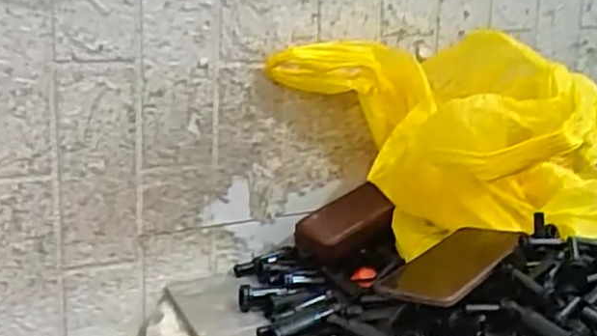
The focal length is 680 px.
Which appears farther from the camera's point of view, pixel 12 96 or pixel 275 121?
pixel 275 121

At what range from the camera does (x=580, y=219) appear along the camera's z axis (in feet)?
2.161

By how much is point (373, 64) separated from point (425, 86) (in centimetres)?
6.0

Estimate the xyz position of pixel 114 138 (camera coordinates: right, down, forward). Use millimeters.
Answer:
(-178, -28, 668)

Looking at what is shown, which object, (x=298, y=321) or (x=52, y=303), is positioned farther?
(x=52, y=303)

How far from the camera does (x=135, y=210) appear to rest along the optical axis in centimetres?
69.3

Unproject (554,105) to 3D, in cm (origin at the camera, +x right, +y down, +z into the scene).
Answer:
(20.8, -5.1, 55.2)

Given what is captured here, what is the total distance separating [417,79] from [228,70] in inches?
7.58

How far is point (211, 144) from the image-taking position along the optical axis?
0.713m

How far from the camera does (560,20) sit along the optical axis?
86.9 cm

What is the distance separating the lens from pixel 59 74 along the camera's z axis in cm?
63.5

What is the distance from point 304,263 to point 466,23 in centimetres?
33.8

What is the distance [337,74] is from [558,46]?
358 mm

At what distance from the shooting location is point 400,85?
70.2 centimetres

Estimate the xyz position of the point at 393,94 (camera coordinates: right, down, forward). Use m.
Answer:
(0.099, -0.077, 0.708)

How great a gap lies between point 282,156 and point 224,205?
81mm

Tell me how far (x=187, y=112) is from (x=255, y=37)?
3.99 inches

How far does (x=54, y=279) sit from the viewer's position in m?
0.675

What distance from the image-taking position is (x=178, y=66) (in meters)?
0.672

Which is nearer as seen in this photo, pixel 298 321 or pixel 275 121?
pixel 298 321

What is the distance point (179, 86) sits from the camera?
675mm
